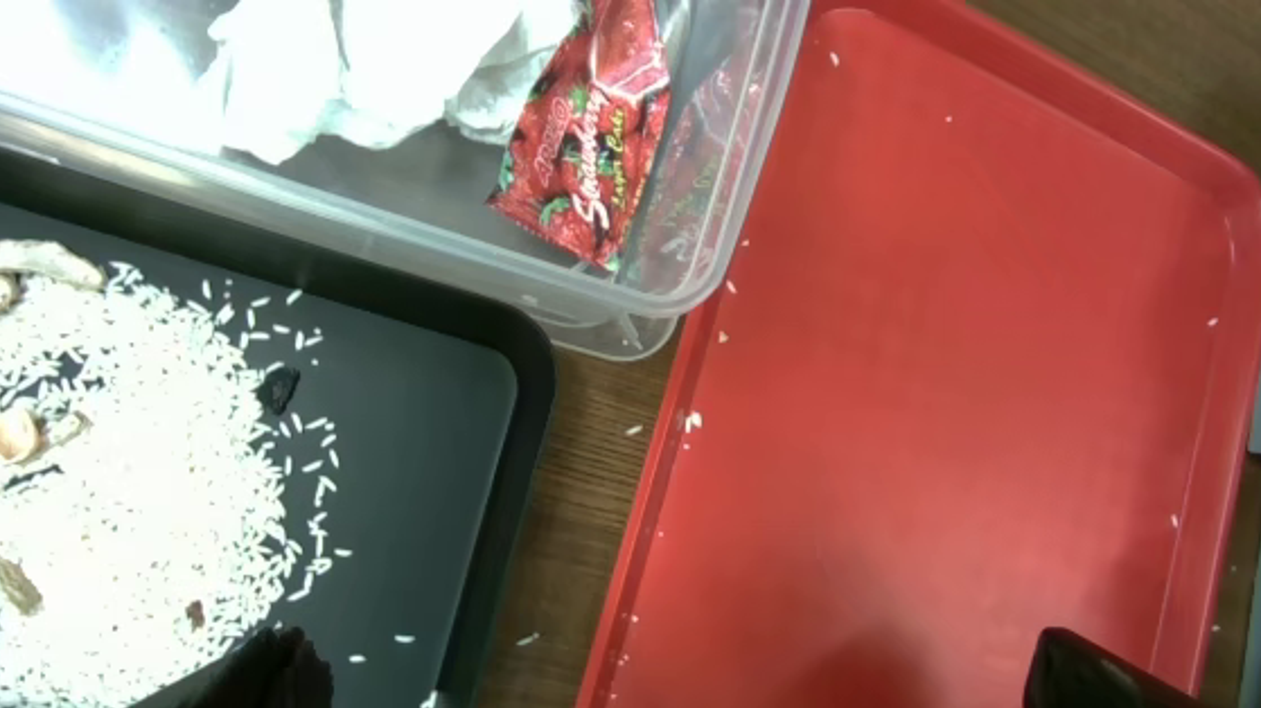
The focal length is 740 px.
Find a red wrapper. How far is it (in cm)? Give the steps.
Position in the image: (594, 116)
Opposite edges: (527, 101), (654, 148)
Size in the image = sqrt((654 - 527)^2 + (148 - 101)^2) = 135 px
True size ≈ 5.0 cm
Depth = focal length * true size / size in the image = 740 * 5.0 / 135 = 27.4 cm
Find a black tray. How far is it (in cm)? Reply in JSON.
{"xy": [434, 379], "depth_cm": 26.7}
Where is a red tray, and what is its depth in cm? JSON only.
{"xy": [944, 485], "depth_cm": 33.0}
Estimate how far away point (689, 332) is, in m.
0.294
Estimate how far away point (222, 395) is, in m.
0.245
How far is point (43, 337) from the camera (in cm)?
23.0
